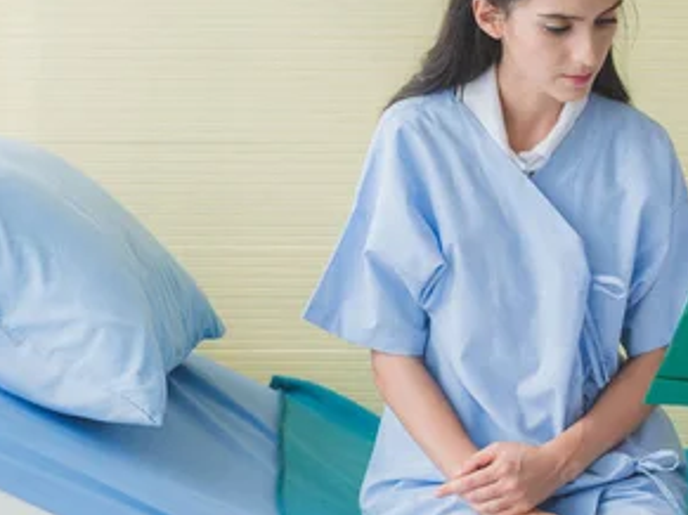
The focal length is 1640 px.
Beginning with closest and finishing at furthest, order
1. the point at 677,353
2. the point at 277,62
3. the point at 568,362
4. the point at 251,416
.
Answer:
the point at 677,353
the point at 568,362
the point at 251,416
the point at 277,62

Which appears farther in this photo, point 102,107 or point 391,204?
point 102,107

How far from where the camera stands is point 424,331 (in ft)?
7.02

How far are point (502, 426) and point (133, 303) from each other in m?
0.50

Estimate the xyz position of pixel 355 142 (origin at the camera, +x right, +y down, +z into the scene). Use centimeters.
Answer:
(2, -21, 308)

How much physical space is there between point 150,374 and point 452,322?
0.38 meters

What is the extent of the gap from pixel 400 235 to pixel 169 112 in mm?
1087

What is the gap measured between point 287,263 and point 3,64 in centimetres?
64

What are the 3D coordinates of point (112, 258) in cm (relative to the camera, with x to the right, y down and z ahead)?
(-30, 0, 216)

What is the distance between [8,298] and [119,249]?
0.20 metres

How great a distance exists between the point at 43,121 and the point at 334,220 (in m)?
0.57

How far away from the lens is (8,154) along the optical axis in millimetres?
2294

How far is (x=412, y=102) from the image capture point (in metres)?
2.16

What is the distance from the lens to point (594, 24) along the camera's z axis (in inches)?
78.6

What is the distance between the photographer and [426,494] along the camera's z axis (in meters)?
2.03

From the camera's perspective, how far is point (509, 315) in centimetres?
210

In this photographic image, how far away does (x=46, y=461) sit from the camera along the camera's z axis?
2002mm

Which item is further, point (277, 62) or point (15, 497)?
point (277, 62)

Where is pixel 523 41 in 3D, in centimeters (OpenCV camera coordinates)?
(22, -27, 203)

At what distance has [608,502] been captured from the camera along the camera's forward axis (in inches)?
79.8

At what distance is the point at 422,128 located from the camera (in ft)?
7.00

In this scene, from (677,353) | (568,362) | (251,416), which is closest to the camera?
(677,353)

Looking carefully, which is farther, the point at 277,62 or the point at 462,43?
the point at 277,62
